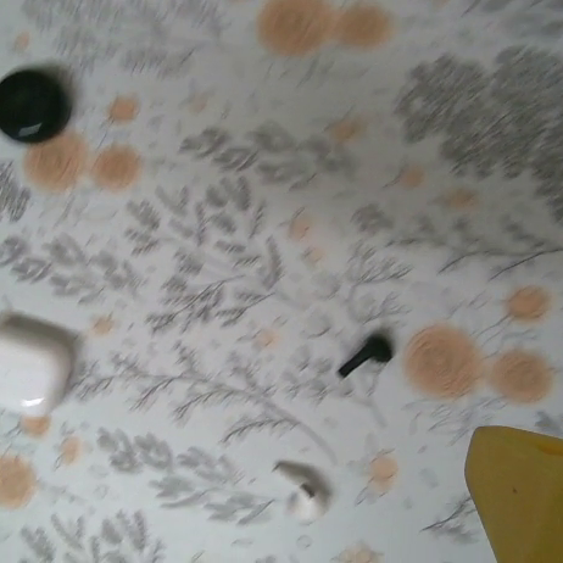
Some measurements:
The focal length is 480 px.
Prompt: Forward gap along the gripper's axis between gripper tips and the case? Answer in meters.
Response: about 0.160 meters

Prompt: Align with the case: left or right?
Response: left

